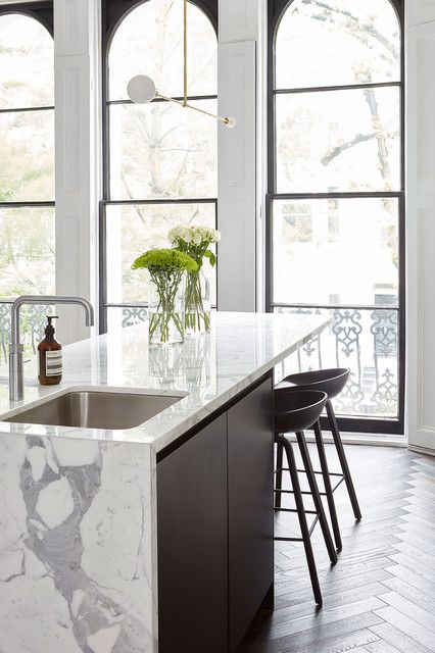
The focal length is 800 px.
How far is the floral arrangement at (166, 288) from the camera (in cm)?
326.0
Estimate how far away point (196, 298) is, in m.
3.63
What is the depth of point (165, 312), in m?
3.29
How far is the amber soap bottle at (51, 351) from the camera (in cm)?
239.3
